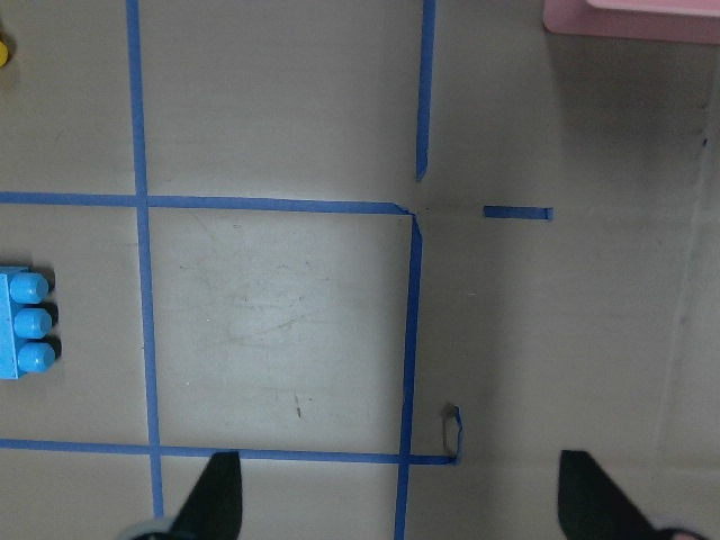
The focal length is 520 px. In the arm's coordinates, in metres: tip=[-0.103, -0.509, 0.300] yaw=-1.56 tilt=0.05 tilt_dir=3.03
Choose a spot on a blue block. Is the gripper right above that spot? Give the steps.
Blue block: pixel (26, 323)
Where the gripper would land: (381, 280)
Offset right in the image ≈ -0.308 m
Offset up in the image ≈ -0.027 m
Image right, in the arm's axes = (cos(yaw), sin(yaw)) = (cos(-1.56), sin(-1.56)) = (0.011, -1.000)
Image up, in the arm's axes = (-sin(yaw), cos(yaw)) = (1.000, 0.011)
Move = offset right × image right + offset up × image up = -0.308 × (0.011, -1.000) + (-0.027) × (1.000, 0.011) = (-0.030, 0.308) m
New position = tip + move = (-0.103, -0.509) + (-0.030, 0.308) = (-0.133, -0.201) m
Distance to move = √((-0.030)² + 0.308²) = 0.309 m
Lined up (within 0.02 m)? 0.309 ≥ 0.02, so no
